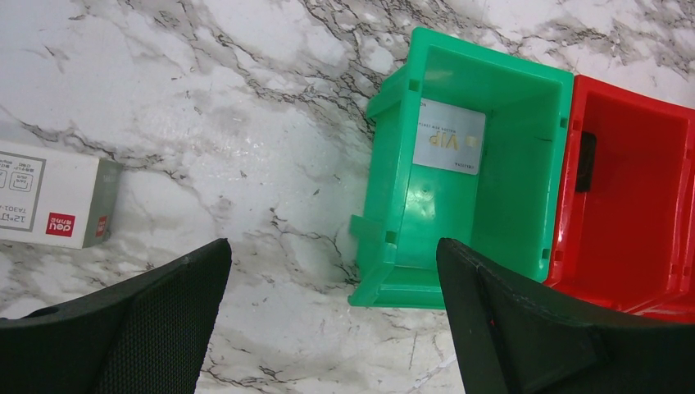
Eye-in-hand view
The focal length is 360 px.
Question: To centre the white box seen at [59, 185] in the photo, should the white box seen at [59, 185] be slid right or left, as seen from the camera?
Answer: right

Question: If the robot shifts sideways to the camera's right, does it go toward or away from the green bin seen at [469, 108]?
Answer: toward

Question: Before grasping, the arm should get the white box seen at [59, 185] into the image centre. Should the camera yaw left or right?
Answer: left

